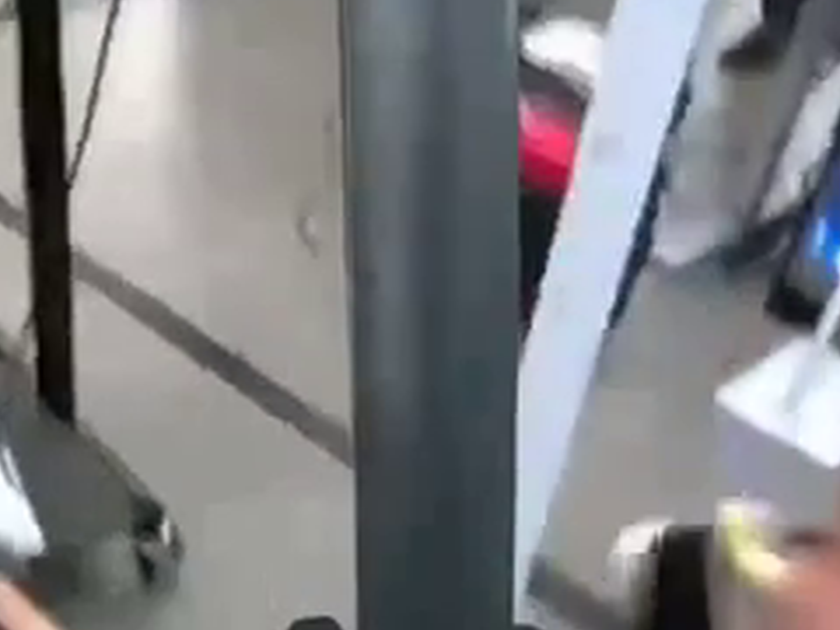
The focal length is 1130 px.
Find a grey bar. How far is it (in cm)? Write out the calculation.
Position in the image: (428, 554)
Edges: (355, 483), (512, 483)
Size in the image = 512 - 355 = 157 px
Physical size ~ 1.1 cm
Depth = focal length * physical size / size in the image = 1130 * 1.1 / 157 = 7.9 cm
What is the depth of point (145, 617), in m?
1.540
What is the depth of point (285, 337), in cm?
207.5
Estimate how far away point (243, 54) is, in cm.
302.9
